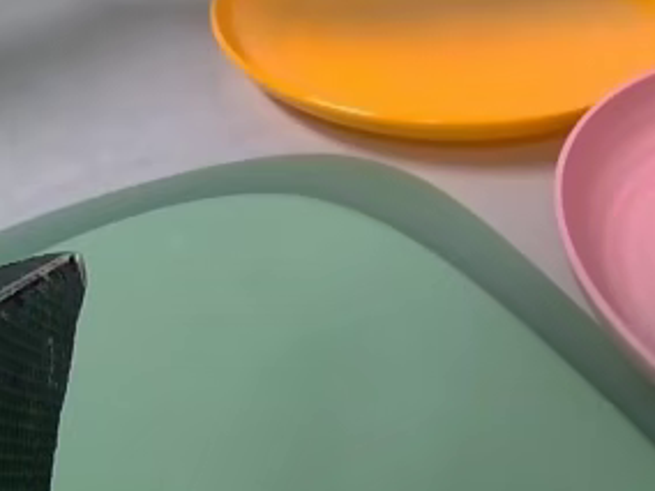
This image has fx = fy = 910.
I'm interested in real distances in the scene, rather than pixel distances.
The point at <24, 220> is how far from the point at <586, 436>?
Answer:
approx 8 inches
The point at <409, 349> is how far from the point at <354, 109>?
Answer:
approx 4 inches
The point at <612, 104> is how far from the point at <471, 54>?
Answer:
approx 4 inches
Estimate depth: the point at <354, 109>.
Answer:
Close to 12 inches.
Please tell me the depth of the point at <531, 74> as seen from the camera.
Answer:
Maybe 14 inches.
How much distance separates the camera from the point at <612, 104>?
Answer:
Its depth is about 11 inches.
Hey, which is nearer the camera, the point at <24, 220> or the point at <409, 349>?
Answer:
The point at <409, 349> is closer.
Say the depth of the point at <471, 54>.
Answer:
Roughly 14 inches from the viewpoint.
